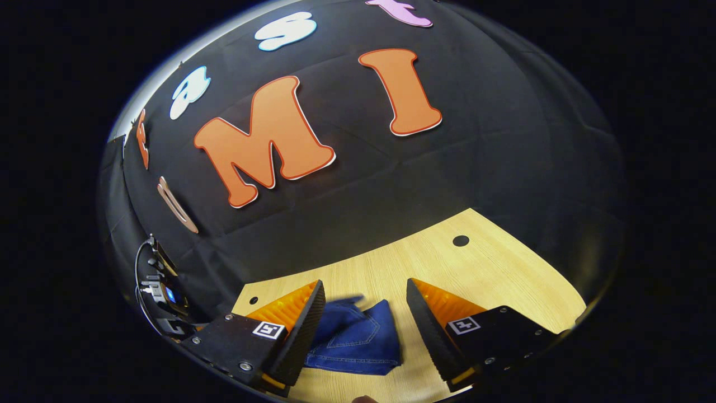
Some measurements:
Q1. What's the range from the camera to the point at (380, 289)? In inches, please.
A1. 18.6 inches

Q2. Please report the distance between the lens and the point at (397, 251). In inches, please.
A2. 23.9 inches

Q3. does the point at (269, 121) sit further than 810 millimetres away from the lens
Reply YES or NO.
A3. NO

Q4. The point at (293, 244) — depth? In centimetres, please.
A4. 58.1 centimetres

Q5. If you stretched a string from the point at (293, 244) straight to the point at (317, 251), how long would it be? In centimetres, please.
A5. 9.2 centimetres

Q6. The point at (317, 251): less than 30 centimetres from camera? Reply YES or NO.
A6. NO

